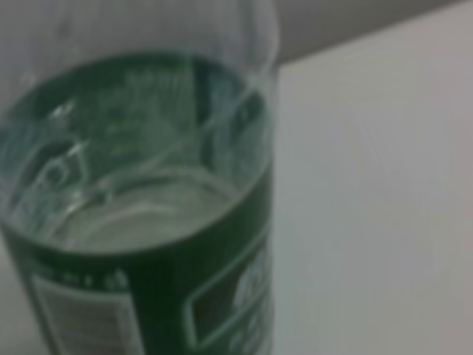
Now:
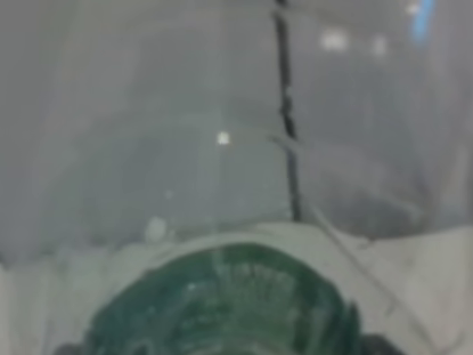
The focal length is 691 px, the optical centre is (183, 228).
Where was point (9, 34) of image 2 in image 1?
out of view
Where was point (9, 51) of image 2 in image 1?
out of view
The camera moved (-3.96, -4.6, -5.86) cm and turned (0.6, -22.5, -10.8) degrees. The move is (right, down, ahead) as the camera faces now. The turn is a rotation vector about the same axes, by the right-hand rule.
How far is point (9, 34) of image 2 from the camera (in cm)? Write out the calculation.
Match in image 1: out of view, so can't triangulate
Depth: about 29.4 cm
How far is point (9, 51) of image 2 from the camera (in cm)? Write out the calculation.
Match in image 1: out of view, so can't triangulate
Depth: about 30.0 cm
